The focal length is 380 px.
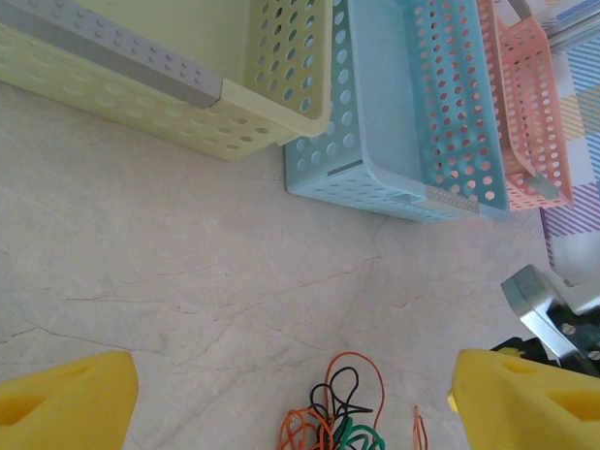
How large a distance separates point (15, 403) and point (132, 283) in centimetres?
13.6

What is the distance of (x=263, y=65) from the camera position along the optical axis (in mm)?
259

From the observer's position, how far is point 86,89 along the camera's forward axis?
0.175 metres

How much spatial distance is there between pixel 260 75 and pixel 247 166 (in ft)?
0.206

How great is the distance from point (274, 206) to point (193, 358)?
0.116m

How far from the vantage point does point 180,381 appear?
0.678ft

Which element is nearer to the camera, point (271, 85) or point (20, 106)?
point (20, 106)

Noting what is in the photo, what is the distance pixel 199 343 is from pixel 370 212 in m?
0.196

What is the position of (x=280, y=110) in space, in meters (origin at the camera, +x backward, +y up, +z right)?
(-0.181, 0.054, -0.009)

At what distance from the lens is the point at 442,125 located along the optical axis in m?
0.405

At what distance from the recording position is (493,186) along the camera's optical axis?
1.175 feet

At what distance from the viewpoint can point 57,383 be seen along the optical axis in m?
0.072

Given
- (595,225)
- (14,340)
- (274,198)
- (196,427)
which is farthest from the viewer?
(595,225)

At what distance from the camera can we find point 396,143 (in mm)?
398

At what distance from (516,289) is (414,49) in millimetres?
326

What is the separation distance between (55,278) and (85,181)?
51mm

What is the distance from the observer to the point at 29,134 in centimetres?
18.1

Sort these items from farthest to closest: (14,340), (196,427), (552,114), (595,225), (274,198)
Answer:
(595,225)
(552,114)
(274,198)
(196,427)
(14,340)

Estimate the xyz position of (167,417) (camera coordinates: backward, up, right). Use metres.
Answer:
(-0.198, -0.102, -0.070)

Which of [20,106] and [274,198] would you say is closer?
[20,106]

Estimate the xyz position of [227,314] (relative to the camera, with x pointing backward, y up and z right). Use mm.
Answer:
(-233, -55, -45)

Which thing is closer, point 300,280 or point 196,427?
point 196,427

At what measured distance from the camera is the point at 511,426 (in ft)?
0.234
